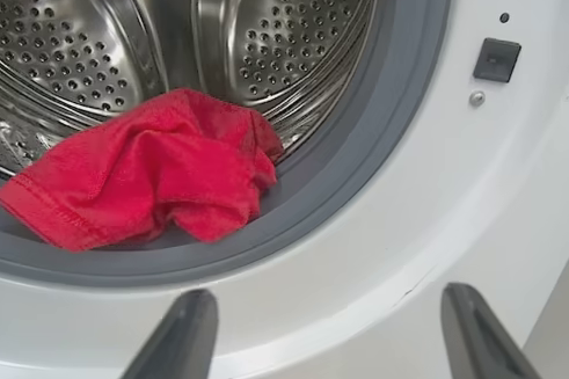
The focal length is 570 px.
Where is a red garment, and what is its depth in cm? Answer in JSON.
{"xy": [175, 162], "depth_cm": 31.0}
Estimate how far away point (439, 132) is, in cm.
32.2
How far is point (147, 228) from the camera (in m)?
0.325
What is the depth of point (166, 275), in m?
0.340
